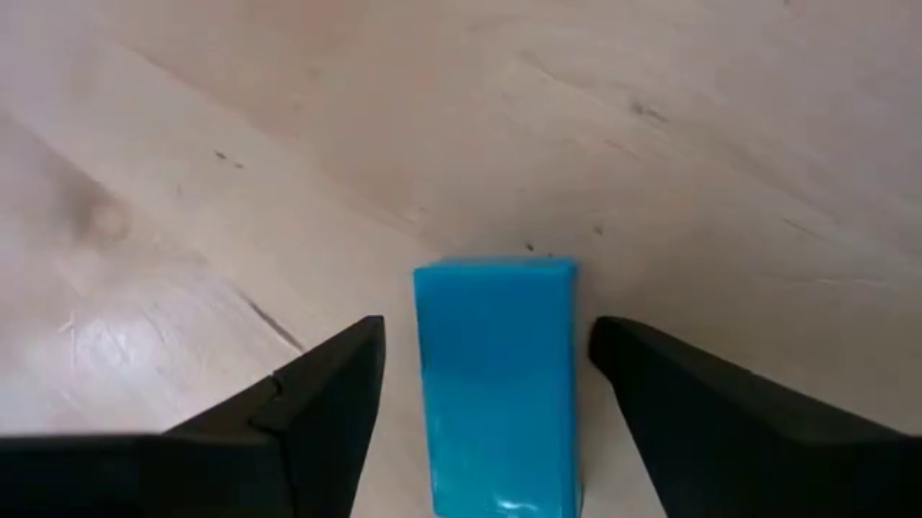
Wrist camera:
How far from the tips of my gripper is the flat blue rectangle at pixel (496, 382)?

1.9 cm

